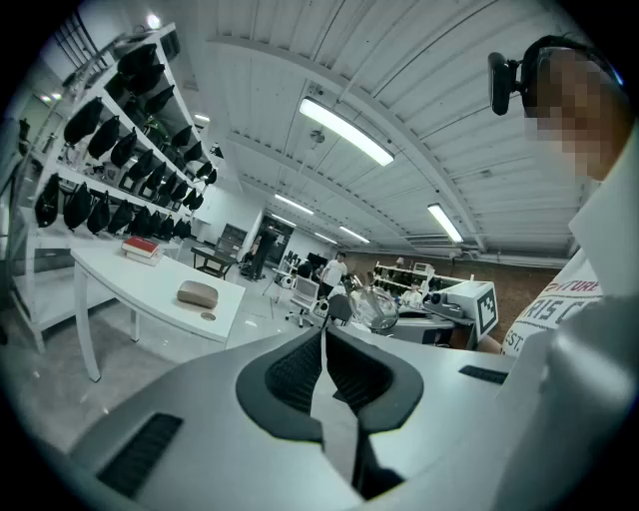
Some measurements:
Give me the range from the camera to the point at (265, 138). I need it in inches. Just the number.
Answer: 91.9
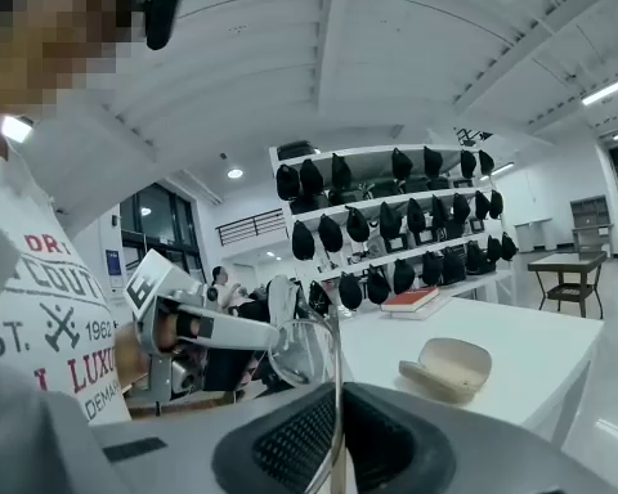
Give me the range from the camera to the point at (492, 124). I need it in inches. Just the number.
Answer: 83.5
